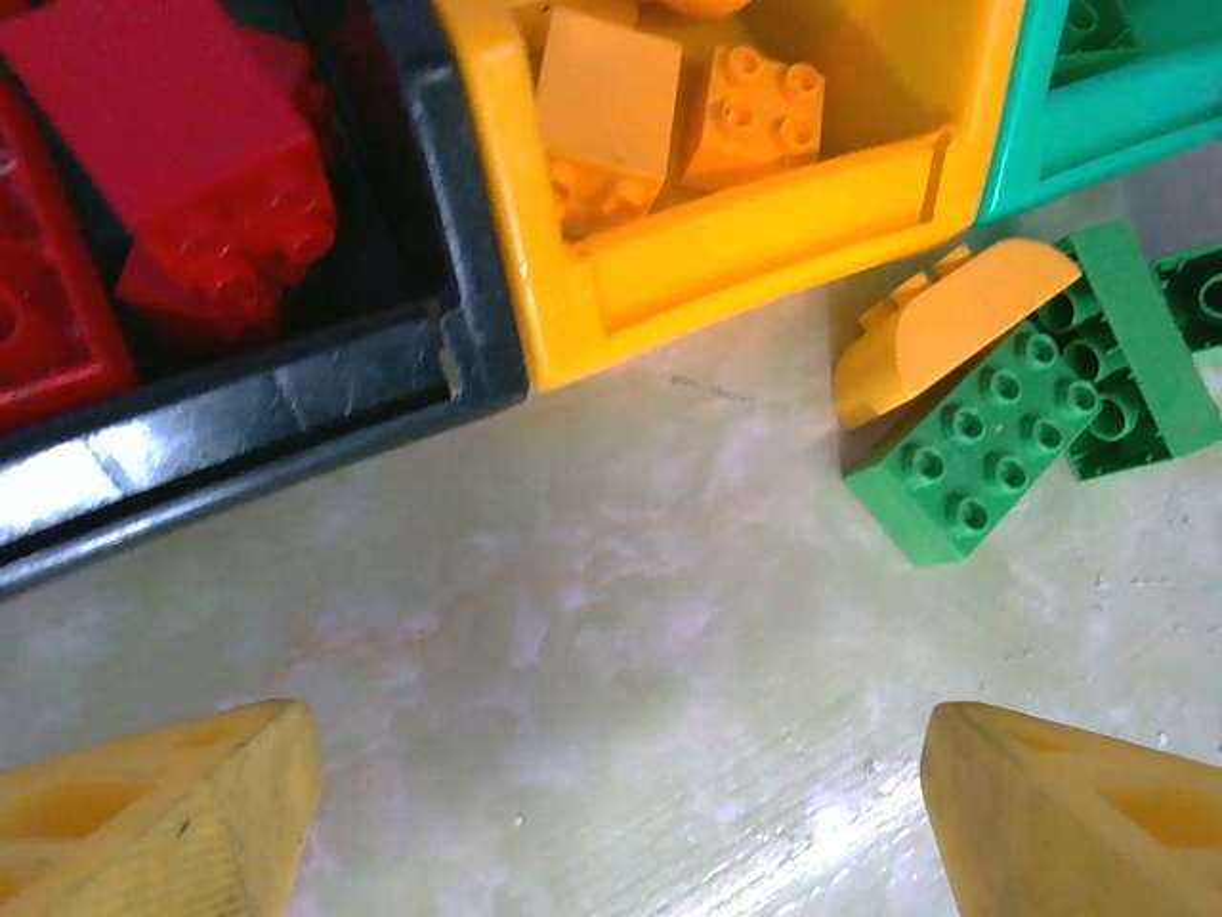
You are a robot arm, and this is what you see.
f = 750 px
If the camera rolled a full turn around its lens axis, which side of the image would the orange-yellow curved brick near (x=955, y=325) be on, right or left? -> right
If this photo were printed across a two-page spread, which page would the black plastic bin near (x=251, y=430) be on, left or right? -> left
